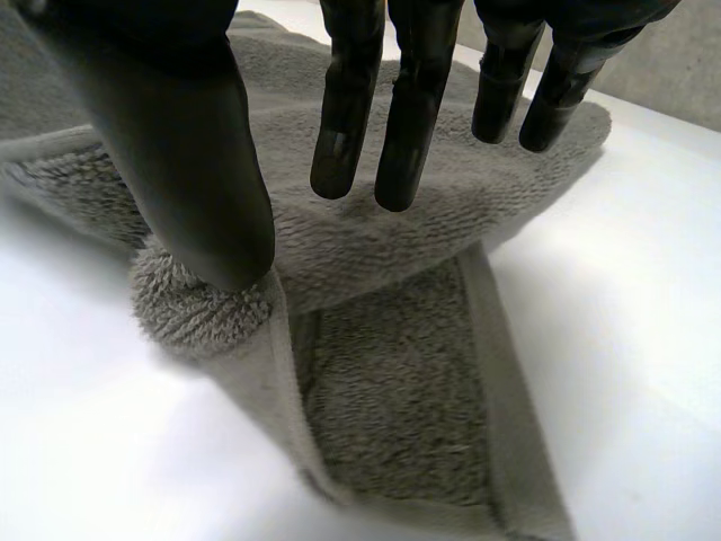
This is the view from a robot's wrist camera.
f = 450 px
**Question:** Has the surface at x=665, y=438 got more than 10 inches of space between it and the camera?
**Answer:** No

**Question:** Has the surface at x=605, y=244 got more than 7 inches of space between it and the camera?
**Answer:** Yes

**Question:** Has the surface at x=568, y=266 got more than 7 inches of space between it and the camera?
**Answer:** Yes

